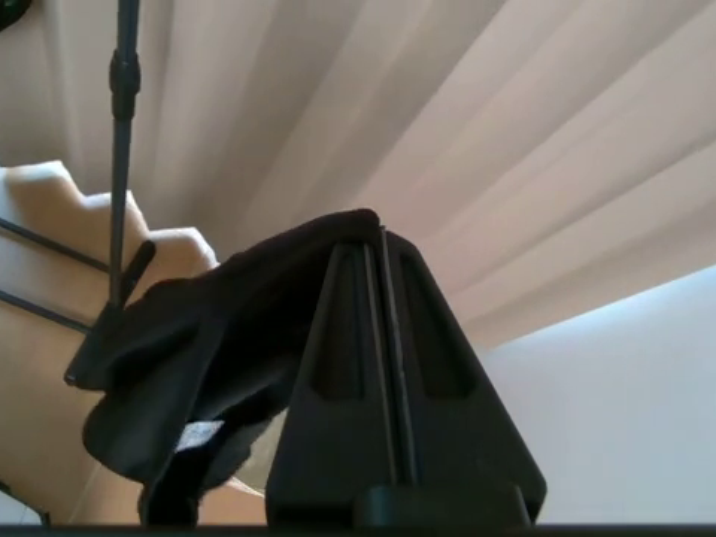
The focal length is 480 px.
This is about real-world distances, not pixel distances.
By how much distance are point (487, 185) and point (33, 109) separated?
1.008 metres

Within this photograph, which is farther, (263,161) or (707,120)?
(263,161)

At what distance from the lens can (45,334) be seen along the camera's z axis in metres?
1.109

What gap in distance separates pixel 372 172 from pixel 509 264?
38.3 cm

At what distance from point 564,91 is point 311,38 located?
37.3cm

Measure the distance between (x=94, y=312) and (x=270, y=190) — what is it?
1.856 ft

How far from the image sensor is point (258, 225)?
117.2 centimetres

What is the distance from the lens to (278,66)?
0.797 meters

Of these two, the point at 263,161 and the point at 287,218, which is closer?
the point at 263,161

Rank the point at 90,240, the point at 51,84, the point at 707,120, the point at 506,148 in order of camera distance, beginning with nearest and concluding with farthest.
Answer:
the point at 707,120, the point at 506,148, the point at 51,84, the point at 90,240

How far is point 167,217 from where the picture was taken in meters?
1.253

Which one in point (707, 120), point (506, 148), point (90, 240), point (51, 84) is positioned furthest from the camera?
point (90, 240)

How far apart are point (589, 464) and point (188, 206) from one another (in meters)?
1.090

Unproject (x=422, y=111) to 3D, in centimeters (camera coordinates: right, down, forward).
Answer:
(10.1, -24.6, 75.5)

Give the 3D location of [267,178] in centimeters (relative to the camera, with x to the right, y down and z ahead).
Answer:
(-18.8, -18.8, 99.3)

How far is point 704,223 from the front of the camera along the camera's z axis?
2.714 ft

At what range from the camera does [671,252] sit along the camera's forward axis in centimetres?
89.9

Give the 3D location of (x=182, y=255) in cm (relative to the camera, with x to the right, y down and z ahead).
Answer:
(-49.3, -3.6, 133.2)

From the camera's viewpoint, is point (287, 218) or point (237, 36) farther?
point (287, 218)

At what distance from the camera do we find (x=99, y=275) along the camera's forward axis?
121.5 centimetres

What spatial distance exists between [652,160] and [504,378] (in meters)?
0.703

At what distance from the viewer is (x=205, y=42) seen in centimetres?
76.7

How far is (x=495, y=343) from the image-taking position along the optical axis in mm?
1347
